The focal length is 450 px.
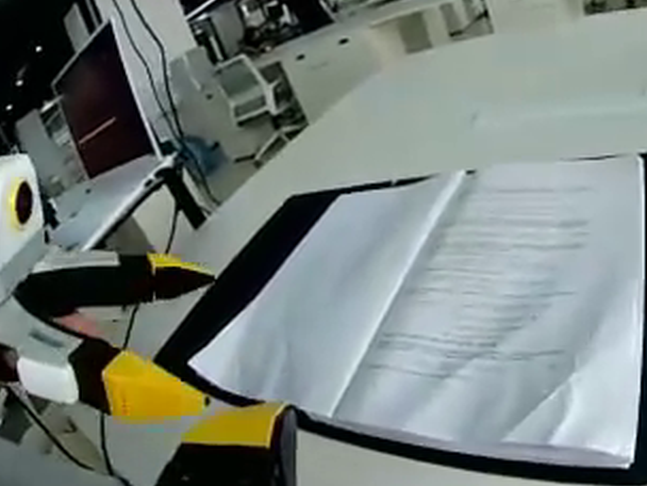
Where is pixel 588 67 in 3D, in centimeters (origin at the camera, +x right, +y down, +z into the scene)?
(39.8, -28.0, 57.3)

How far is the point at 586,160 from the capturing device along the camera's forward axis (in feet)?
1.220

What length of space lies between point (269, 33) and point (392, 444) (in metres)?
5.430

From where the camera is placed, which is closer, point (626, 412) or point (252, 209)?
point (626, 412)

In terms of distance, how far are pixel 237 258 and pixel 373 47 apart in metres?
2.395

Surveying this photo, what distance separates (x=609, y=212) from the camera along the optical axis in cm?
29.8

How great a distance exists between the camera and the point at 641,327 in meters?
0.210

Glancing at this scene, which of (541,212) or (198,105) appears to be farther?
(198,105)

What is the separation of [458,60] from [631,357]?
0.860 meters

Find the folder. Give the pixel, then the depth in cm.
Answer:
(475,288), 30.8 cm

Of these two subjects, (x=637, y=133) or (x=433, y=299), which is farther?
(x=637, y=133)

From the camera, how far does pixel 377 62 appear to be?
2.634 m

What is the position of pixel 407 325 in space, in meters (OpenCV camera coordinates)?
(0.059, 0.059, 0.316)

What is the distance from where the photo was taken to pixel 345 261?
17.25 inches

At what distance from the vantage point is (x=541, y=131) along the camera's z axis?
47.0 cm

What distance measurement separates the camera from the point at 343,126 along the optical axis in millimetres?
845

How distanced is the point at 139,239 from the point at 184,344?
173.8cm

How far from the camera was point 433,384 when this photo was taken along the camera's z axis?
260 mm
